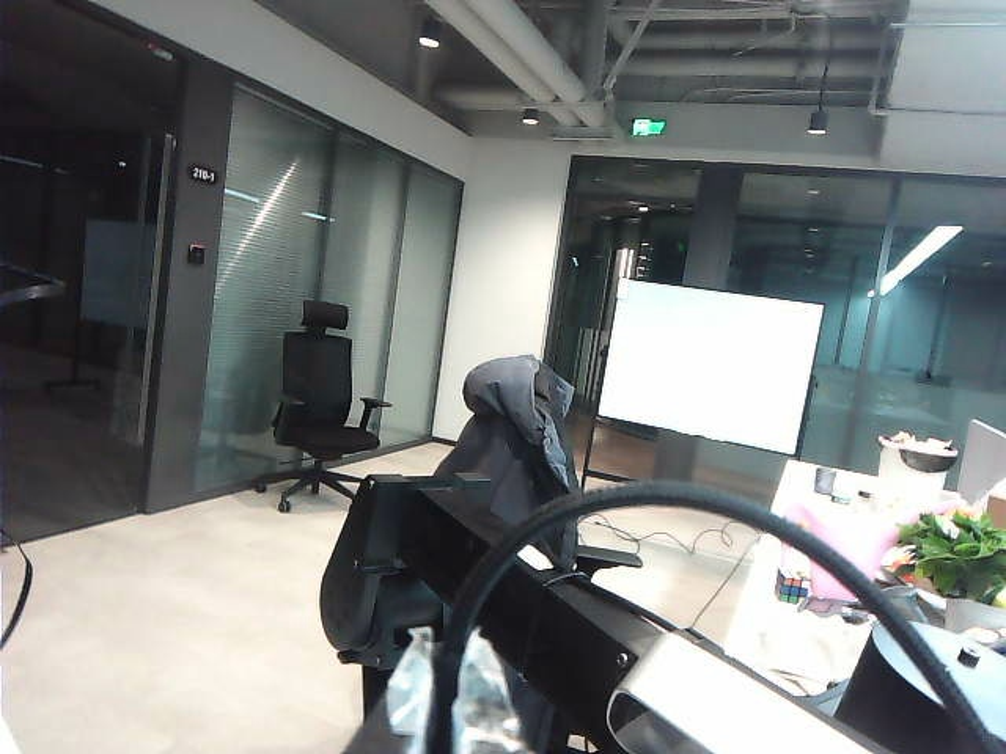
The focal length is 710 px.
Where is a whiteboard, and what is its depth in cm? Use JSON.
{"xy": [714, 365], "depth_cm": 293.9}
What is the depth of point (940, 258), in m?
3.908
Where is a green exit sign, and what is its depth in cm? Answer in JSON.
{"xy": [645, 126], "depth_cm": 454.1}
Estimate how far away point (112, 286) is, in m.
3.069
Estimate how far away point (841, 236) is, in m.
4.175
